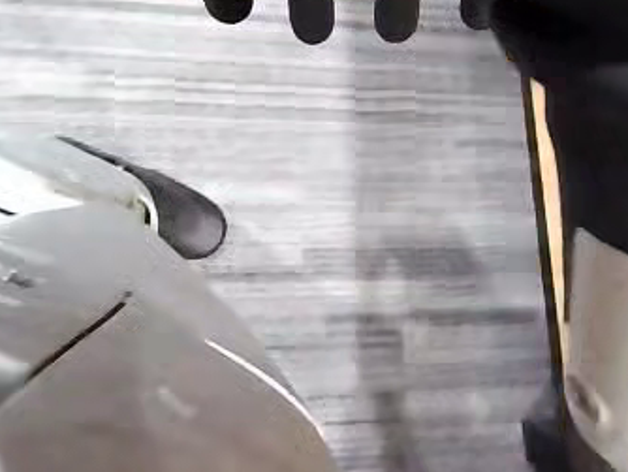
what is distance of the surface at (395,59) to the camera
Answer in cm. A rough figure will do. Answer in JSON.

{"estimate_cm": 60}

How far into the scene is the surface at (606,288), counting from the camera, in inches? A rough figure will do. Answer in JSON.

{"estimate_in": 3}

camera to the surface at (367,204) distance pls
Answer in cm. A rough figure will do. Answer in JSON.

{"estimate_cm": 58}

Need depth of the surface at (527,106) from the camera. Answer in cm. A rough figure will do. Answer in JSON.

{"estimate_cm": 60}

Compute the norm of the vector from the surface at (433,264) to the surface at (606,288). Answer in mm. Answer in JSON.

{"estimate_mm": 513}

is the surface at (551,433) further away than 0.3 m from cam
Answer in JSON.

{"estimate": true}

